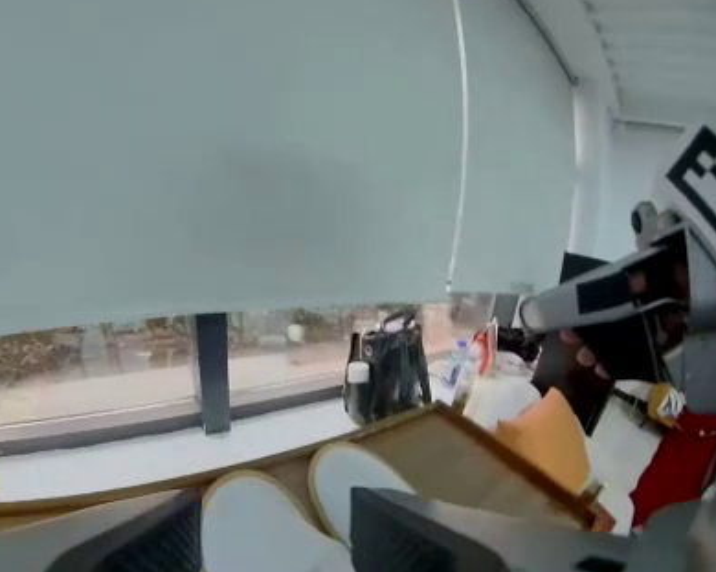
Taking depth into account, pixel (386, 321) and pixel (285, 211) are four hundred forty-four millimetres apart.
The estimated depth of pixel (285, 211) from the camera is six hundred sixteen millimetres.
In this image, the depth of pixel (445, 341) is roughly one thousand six hundred eighty-seven millimetres.
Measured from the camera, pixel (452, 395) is one thousand one hundred thirty-three millimetres away.
